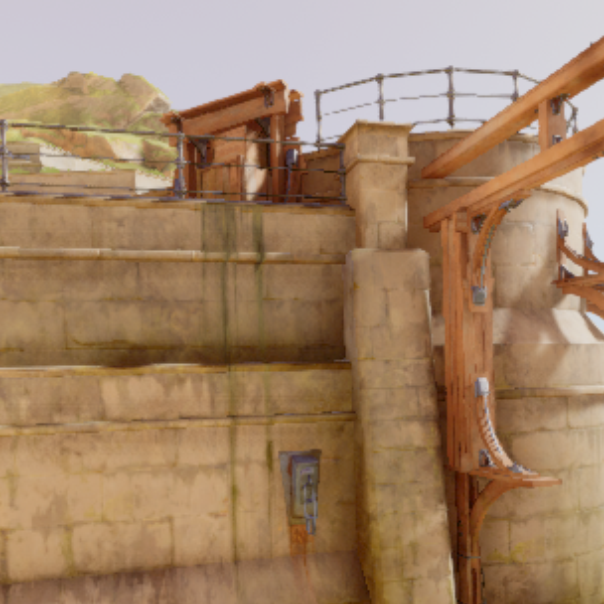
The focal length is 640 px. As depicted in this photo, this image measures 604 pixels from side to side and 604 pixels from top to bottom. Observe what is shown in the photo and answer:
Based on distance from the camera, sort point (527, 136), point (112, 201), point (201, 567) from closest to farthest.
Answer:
point (201, 567) → point (112, 201) → point (527, 136)

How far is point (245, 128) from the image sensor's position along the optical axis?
9.72 meters

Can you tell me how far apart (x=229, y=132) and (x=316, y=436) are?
4726mm

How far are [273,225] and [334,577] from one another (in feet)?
15.4

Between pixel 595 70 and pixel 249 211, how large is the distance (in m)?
4.09

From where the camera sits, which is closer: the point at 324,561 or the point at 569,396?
the point at 324,561

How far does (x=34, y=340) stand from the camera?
7.51m

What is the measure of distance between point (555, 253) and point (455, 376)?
290 centimetres

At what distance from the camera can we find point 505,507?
860cm

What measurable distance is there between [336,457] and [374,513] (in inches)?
34.8

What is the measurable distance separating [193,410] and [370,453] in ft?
7.62

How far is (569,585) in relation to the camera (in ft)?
28.8

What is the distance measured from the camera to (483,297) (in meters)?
8.30

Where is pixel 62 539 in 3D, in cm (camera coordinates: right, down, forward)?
(-286, 283, 706)

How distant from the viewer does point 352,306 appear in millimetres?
8537

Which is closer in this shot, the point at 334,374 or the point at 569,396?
the point at 334,374

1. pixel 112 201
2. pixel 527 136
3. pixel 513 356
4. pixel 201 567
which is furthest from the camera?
pixel 527 136

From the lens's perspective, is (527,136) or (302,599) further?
(527,136)

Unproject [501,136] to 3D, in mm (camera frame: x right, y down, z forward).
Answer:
(2328, -1892, 8122)

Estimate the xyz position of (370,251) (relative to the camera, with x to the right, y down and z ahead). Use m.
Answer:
(0.88, -0.61, 8.70)

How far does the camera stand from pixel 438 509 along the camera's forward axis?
8078mm

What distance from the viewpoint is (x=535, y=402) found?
8940 millimetres

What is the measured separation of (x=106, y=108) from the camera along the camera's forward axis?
91.0ft
